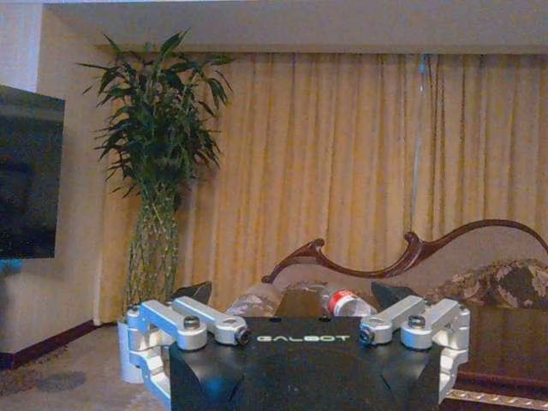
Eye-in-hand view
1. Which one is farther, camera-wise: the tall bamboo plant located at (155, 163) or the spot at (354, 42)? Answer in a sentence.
The spot at (354, 42) is further.
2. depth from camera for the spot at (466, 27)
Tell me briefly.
Close to 2.10 m.
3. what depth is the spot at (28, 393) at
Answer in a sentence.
I'd estimate 1.79 m.
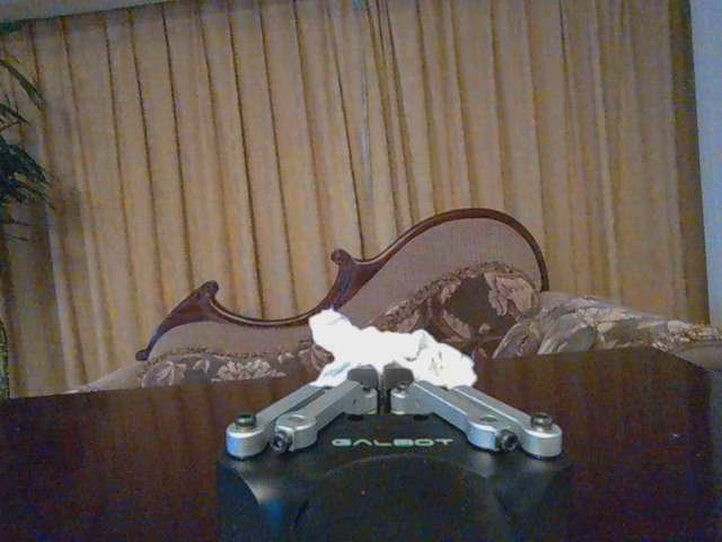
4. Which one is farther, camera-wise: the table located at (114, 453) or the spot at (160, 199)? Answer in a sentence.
The spot at (160, 199) is further.
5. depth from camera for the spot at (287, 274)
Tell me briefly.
Close to 2.33 m.
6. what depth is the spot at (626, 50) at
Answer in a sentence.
I'd estimate 2.19 m.
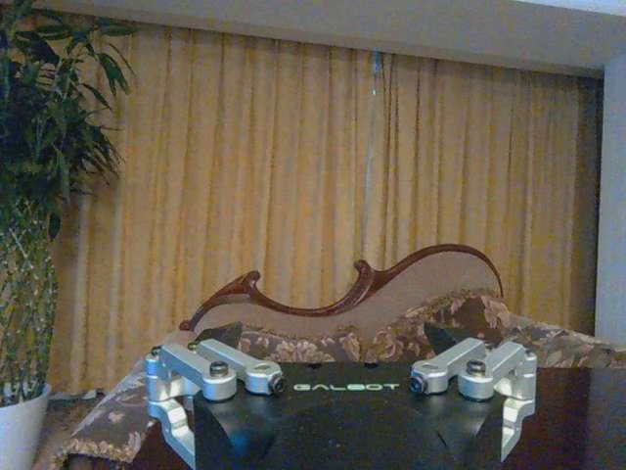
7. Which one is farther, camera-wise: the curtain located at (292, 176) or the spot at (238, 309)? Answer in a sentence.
The curtain located at (292, 176) is further.
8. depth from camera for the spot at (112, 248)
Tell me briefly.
Close to 2.31 m.
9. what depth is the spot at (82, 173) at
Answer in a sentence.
I'd estimate 2.21 m.
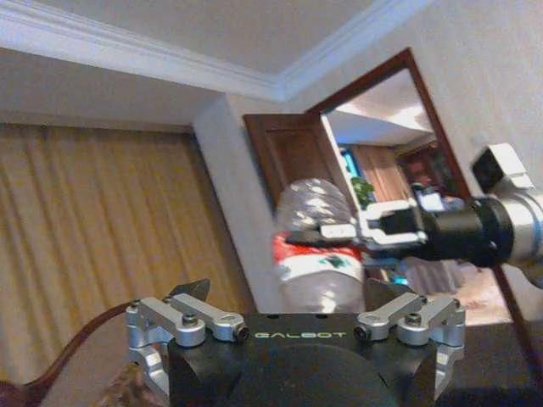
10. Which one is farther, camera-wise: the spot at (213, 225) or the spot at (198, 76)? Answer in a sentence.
The spot at (213, 225) is further.
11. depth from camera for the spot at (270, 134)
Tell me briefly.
Close to 2.33 m.
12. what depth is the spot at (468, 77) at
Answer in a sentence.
I'd estimate 2.04 m.
